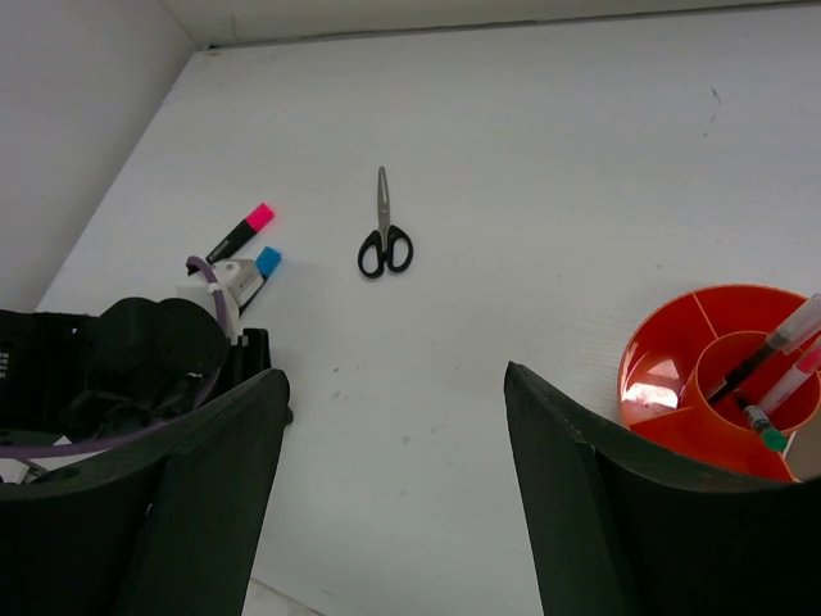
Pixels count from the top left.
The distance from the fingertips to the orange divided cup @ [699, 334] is 28.2 centimetres.
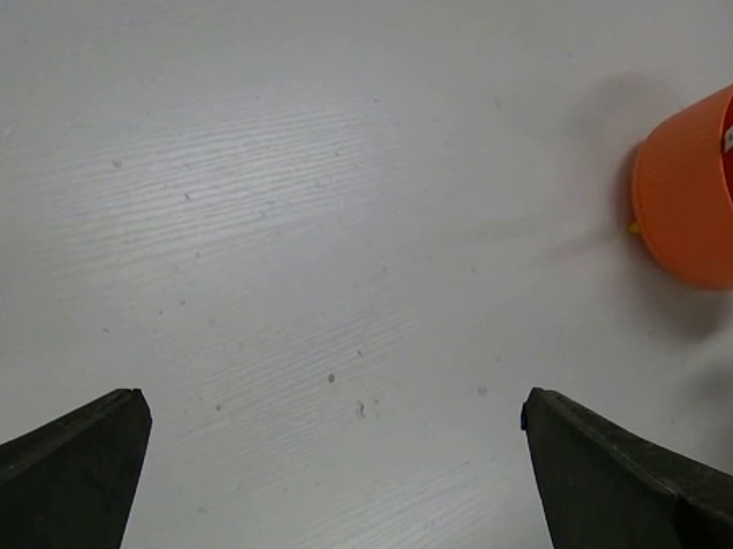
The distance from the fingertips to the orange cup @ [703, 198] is 38.1 centimetres.
